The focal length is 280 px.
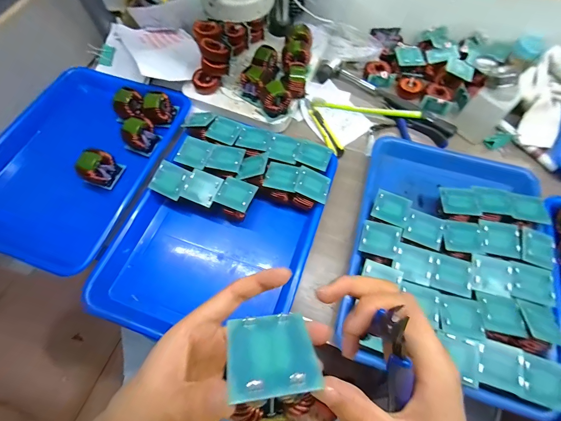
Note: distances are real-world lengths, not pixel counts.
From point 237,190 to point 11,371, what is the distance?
1.602m

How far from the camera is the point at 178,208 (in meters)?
0.442

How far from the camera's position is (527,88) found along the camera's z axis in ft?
1.558

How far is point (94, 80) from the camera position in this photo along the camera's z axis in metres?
0.542

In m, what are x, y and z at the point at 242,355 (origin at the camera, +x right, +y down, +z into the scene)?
(-0.019, 0.074, 0.144)

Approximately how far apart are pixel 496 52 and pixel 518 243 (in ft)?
1.278

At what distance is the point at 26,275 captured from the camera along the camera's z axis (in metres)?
1.147

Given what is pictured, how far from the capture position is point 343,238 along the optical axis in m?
0.423

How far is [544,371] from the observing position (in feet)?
0.970

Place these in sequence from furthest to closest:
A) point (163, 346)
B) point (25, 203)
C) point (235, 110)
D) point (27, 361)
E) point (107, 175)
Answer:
1. point (27, 361)
2. point (25, 203)
3. point (235, 110)
4. point (107, 175)
5. point (163, 346)

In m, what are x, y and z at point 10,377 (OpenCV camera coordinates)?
(-1.194, 0.741, 1.275)

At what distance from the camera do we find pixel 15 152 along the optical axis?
0.474 meters

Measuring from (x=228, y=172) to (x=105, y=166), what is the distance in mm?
187

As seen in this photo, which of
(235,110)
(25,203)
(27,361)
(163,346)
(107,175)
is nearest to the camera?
(163,346)

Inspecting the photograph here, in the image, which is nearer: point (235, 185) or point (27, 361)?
point (235, 185)

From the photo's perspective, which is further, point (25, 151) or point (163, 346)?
point (25, 151)

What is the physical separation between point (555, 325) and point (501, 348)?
0.308ft

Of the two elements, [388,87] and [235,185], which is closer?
[235,185]

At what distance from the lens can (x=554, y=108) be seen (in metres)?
0.494

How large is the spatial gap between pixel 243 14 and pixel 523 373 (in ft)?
1.709

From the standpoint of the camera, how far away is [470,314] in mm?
319

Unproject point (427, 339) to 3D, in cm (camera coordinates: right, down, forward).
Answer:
(7.6, 6.7, 14.4)

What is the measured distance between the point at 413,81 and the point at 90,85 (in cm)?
61.4
